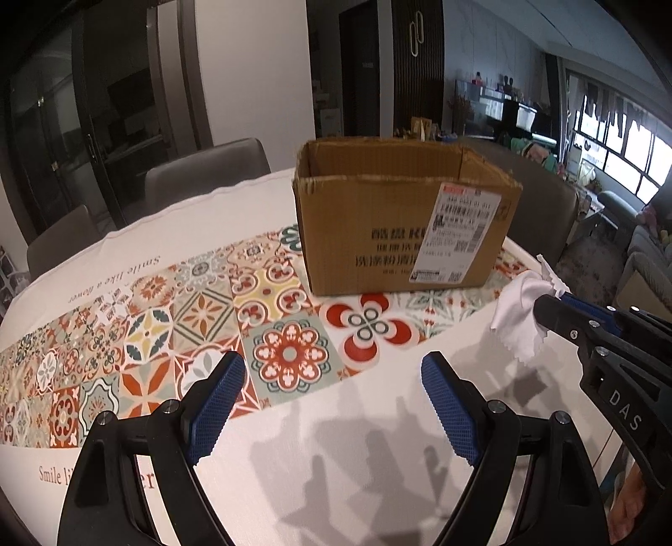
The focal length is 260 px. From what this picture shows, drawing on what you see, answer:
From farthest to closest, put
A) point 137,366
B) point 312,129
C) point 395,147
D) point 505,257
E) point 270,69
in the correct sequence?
point 312,129
point 270,69
point 505,257
point 395,147
point 137,366

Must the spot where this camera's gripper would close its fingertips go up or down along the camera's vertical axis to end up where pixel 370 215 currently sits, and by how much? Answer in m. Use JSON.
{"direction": "up", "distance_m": 0.099}

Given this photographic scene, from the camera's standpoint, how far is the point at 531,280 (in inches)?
4.81

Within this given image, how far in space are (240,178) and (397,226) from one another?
543 mm

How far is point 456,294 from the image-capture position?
302mm

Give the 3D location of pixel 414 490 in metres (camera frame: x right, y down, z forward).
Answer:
(0.066, 0.166, 0.153)

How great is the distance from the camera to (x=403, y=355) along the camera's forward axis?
248 mm

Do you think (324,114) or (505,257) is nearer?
(505,257)

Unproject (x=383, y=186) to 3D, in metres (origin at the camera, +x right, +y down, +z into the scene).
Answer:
(0.043, -0.085, 0.206)

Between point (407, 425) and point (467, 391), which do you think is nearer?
point (467, 391)

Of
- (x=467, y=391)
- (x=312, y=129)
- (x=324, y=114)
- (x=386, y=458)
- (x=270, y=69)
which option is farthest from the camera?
(x=324, y=114)

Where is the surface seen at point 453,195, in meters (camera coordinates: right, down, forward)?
(0.111, -0.084, 0.210)

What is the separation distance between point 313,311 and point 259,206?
12.16 inches

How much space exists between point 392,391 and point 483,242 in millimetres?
187

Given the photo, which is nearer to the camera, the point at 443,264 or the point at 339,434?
the point at 339,434

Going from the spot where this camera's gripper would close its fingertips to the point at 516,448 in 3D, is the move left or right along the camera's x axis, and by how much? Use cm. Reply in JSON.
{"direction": "right", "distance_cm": 5.5}

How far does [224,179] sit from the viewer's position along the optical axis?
1.995 ft

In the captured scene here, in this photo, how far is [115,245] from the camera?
46.3 cm

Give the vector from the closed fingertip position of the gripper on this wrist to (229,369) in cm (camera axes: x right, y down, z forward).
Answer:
(-4.2, -0.1, -3.5)

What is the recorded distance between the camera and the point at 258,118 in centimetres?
114.2

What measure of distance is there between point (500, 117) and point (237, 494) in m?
4.041

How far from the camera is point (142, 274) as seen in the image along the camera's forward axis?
1.210ft

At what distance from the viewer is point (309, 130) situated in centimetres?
130.1

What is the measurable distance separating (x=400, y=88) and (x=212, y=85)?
1.864 meters

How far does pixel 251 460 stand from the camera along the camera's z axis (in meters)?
0.177

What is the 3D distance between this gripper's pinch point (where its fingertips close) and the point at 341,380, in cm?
11.7

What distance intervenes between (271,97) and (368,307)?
53.22 inches
